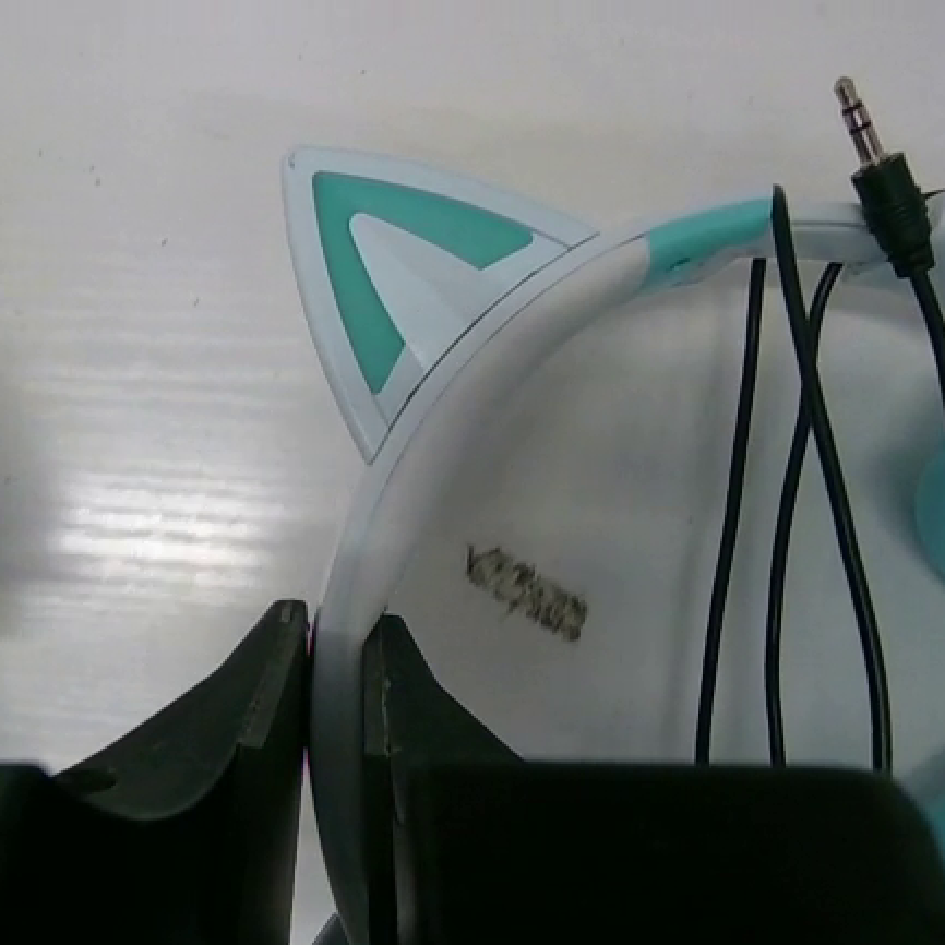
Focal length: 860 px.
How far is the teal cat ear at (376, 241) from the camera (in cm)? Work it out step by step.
Real size ≈ 4.0 cm
Endpoints: (291, 156), (465, 330)
Size in pixels = sqrt((465 - 291)^2 + (330 - 156)^2) = 246 px
Depth = focal length * real size / size in pixels = 860 * 4.0 / 246 = 14.0 cm
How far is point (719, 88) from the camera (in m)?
0.19
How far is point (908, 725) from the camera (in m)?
0.19
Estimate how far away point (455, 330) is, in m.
0.14
